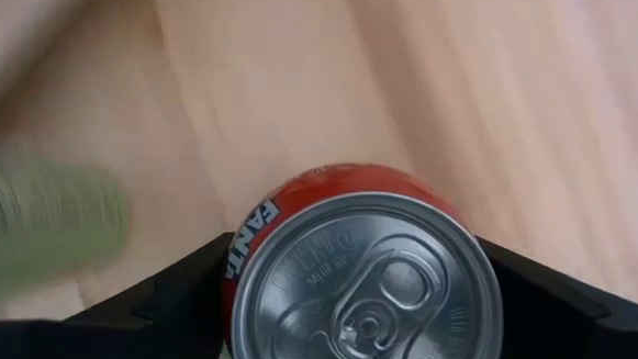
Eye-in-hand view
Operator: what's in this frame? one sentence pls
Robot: A drink can with a silver lid sits between black gripper fingers over a pale wooden surface, with a blurry green object off to the left.
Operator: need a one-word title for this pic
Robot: Can
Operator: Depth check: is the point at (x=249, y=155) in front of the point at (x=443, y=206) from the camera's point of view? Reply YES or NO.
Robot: NO
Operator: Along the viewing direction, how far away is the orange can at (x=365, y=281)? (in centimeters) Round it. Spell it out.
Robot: seven centimetres
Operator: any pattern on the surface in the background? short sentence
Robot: It has wood grain with some darker streaks.
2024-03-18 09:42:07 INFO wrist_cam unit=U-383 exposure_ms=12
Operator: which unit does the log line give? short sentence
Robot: The log line gives unit U-383.
